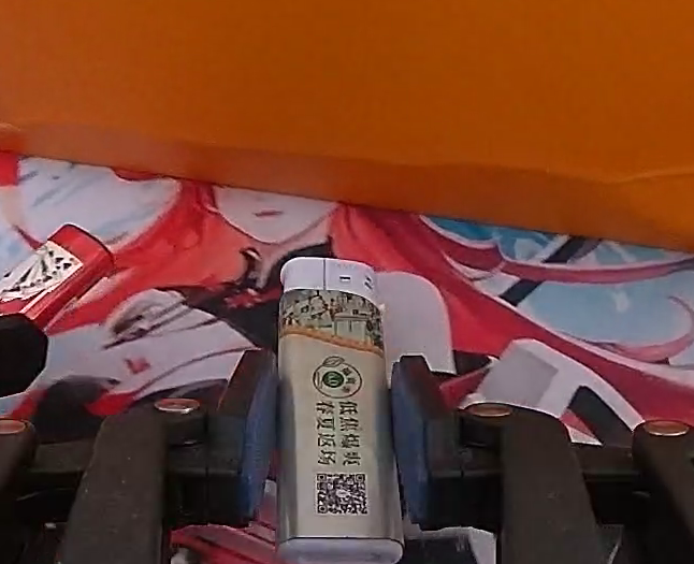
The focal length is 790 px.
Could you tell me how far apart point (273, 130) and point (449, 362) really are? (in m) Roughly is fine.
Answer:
roughly 0.08m
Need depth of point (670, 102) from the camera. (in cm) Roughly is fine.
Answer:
It's roughly 18cm from the lens.
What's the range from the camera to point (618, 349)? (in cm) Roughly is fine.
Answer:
Its depth is about 20cm.
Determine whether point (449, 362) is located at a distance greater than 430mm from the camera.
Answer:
no
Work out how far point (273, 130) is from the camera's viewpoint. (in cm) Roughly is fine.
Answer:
Roughly 22cm from the viewpoint.
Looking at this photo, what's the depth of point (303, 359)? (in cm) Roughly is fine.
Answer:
The depth is 15cm.
